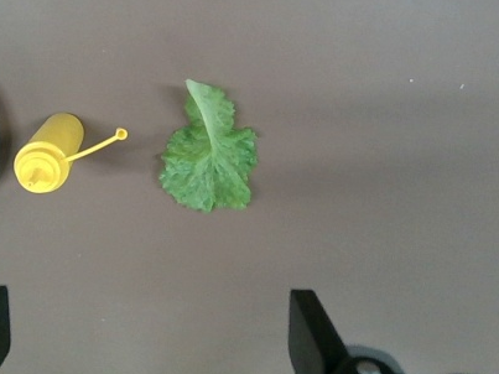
Should a rope on the yellow squeeze bottle near (42,161) be pulled leftwards to centre it in the frame? -> no
In the horizontal range covered by the lettuce leaf and the yellow squeeze bottle near (42,161), is the yellow squeeze bottle near (42,161) at the left or right end? -> left
